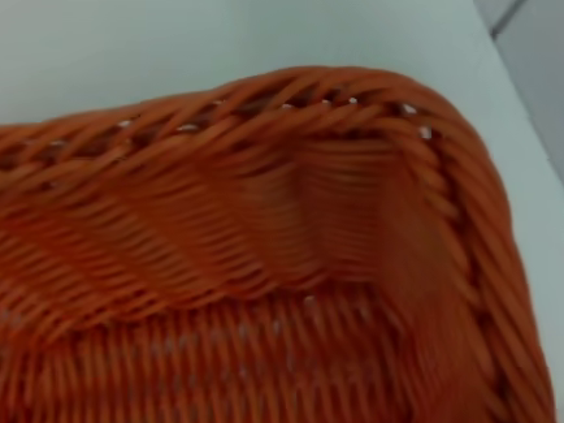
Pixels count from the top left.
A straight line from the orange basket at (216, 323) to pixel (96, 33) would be 14 centimeters long.
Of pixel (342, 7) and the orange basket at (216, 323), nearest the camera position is the orange basket at (216, 323).
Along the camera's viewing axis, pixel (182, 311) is 30 centimeters out.
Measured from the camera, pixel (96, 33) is 35 centimeters away.
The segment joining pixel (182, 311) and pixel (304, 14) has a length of 14 centimeters.
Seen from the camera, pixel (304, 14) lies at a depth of 35 centimeters.
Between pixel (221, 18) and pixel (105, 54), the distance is 5 centimeters.
